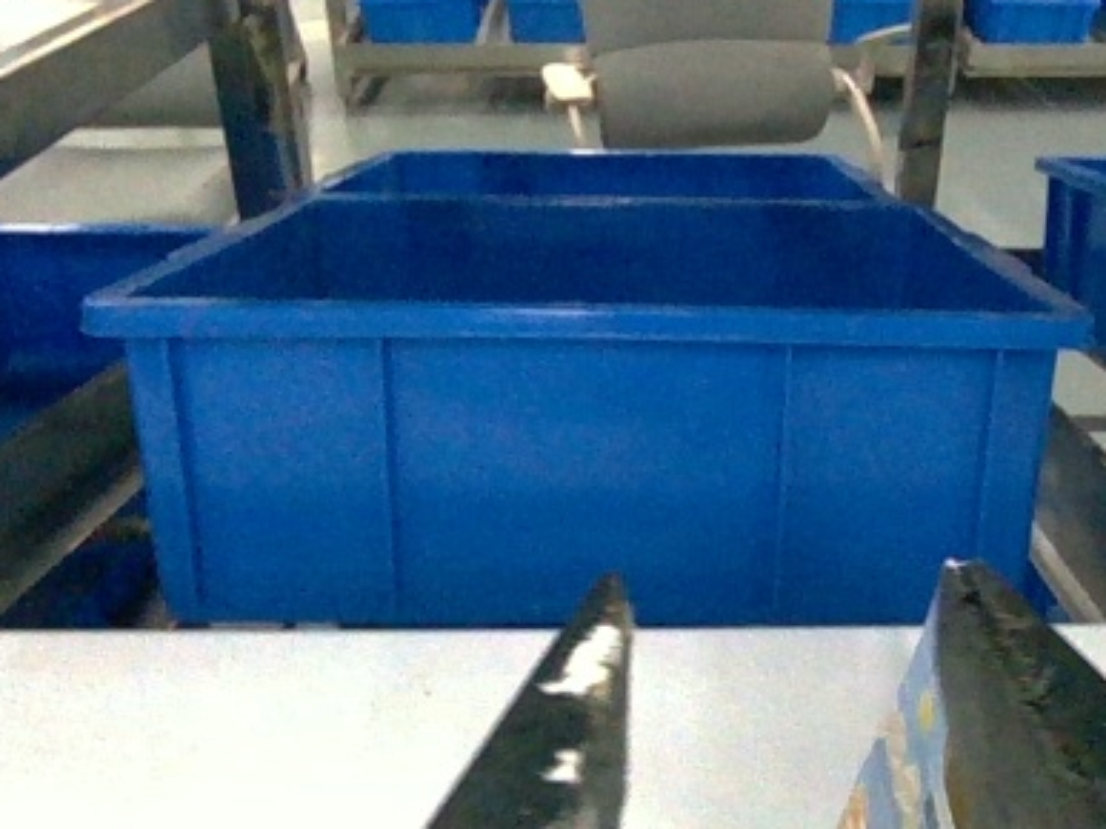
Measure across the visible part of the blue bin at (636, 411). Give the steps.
Real size: about 42.6 cm
Opposite edges: (138, 411), (1044, 411)
Size in pixels = 1044 - 138 = 906 px
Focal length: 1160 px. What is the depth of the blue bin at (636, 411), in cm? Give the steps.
Depth = focal length * real size / size in pixels = 1160 * 42.6 / 906 = 54.5 cm
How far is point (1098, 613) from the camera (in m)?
0.664
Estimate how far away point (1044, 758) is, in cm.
8.0
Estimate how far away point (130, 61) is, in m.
0.883
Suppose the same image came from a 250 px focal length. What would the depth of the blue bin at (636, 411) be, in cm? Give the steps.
Depth = focal length * real size / size in pixels = 250 * 42.6 / 906 = 11.8 cm
